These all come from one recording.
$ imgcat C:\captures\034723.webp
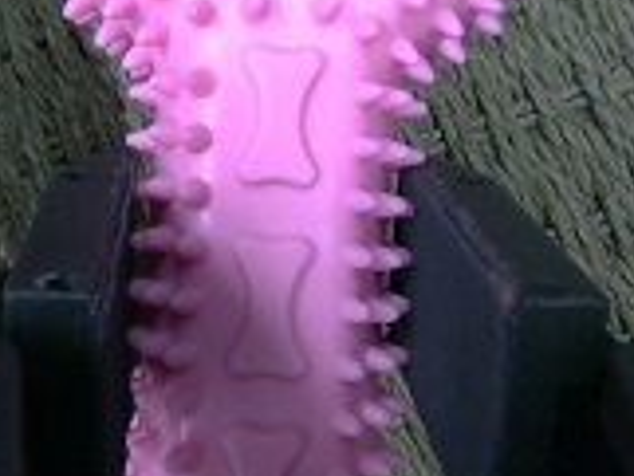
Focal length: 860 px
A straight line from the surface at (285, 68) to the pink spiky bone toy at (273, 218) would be 1.4 centimetres long.
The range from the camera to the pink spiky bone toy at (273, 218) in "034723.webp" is 8.0 centimetres.
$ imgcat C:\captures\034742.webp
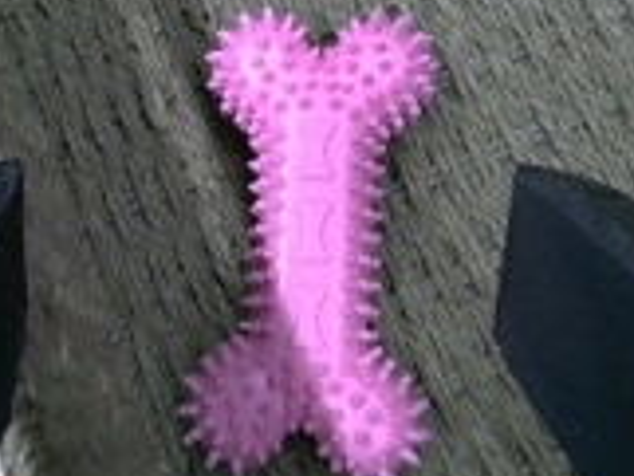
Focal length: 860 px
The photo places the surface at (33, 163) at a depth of 22.5 centimetres.
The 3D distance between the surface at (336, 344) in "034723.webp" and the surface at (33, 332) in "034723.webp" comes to 2.8 centimetres.
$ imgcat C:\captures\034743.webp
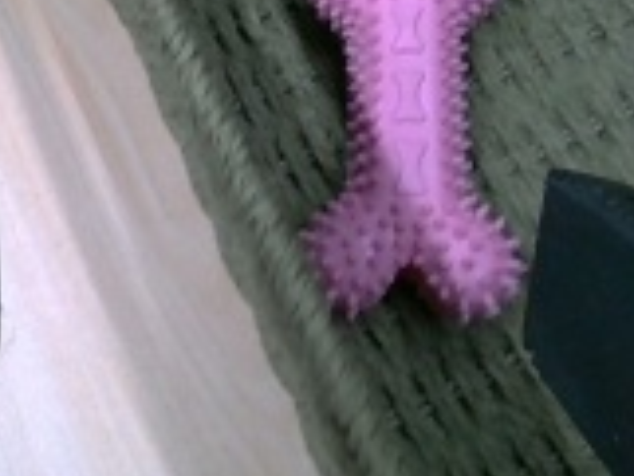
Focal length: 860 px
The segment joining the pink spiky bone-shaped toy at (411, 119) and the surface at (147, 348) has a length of 10.1 centimetres.
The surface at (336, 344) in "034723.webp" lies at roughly 8.1 centimetres from the camera.
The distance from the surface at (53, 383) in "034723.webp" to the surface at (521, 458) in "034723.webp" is 4.0 centimetres.
